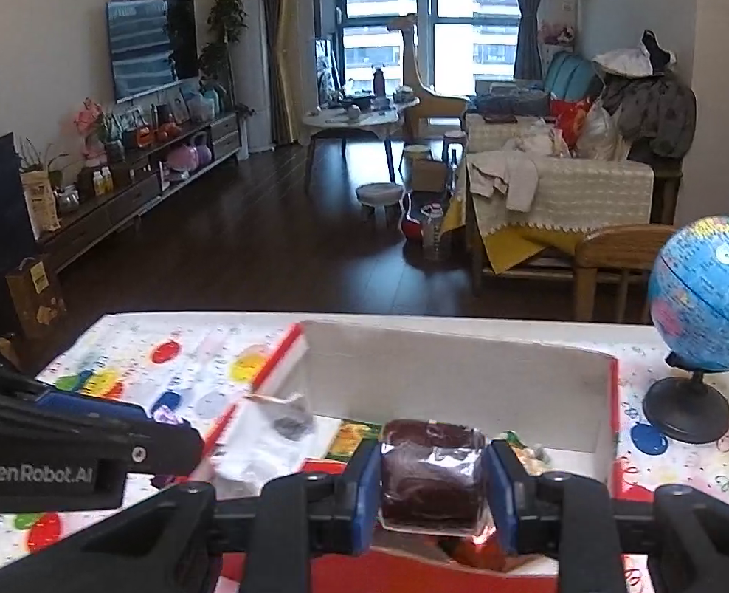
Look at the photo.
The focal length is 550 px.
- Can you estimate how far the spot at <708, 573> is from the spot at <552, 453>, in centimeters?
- roughly 43.2 cm
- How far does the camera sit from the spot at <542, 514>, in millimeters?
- roughly 91 mm
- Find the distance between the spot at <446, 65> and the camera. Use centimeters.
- roughly 463.3 cm
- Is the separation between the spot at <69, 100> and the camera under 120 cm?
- nope
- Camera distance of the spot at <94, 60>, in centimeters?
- roughly 294.1 cm
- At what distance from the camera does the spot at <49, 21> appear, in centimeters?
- roughly 249.8 cm
